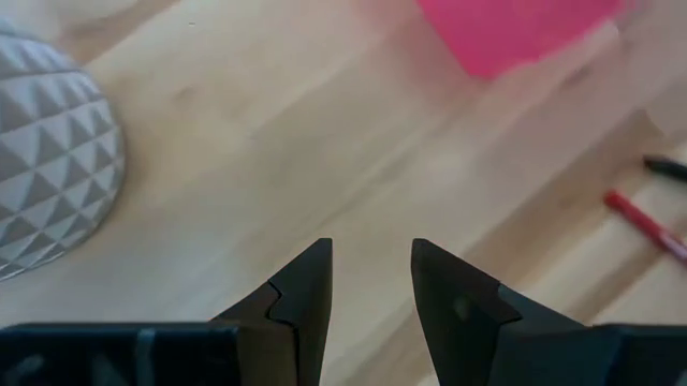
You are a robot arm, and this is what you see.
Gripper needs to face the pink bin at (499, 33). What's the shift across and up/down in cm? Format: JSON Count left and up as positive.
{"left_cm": -8.5, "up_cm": 7.7}

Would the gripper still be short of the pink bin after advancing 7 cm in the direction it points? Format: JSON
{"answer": true}

